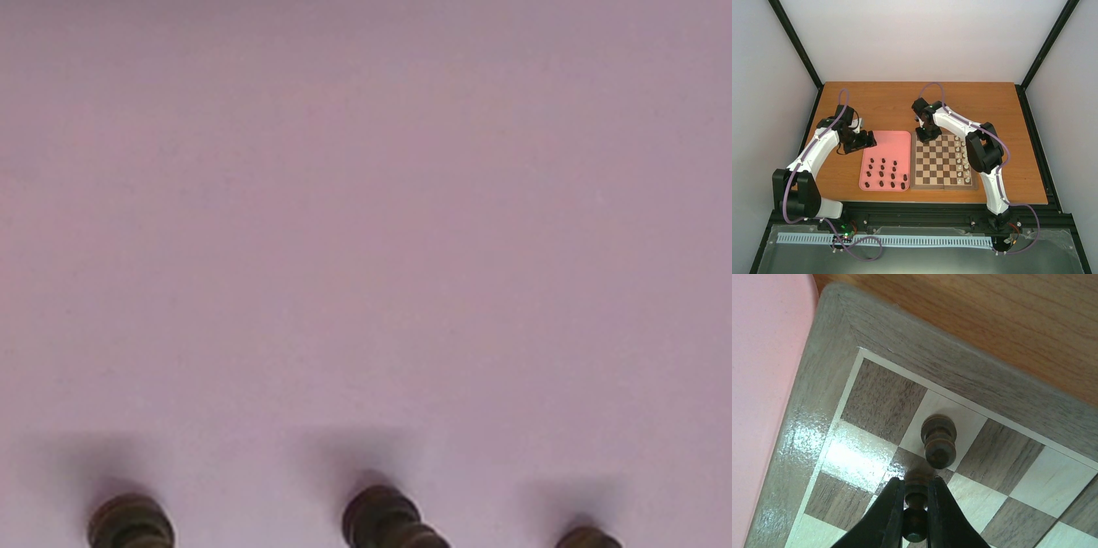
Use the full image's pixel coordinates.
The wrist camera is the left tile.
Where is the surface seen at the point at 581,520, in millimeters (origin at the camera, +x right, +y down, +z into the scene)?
(50, 57, 235)

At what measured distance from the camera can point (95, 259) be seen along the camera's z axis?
0.608 ft

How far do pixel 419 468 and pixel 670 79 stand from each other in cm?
10.0

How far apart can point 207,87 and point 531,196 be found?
0.07m

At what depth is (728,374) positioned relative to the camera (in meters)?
0.25

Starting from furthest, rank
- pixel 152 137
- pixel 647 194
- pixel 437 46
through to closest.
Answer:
1. pixel 647 194
2. pixel 437 46
3. pixel 152 137

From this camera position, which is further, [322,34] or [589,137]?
[589,137]

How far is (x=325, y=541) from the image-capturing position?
210mm

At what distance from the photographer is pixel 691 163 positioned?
0.23 meters

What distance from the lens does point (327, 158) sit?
0.660 feet

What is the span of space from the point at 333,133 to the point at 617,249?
0.07 m

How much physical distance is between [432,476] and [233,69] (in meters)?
0.09

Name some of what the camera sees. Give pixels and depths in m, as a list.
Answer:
- pink tray [382, 142]: 0.205 m

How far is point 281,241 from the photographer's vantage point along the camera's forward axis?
7.84 inches

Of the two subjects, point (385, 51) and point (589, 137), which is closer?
point (385, 51)

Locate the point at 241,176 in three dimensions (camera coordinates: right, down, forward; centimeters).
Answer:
(-2.4, -1.8, 19.5)

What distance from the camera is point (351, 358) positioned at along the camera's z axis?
0.681 ft

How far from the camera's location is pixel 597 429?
233 mm
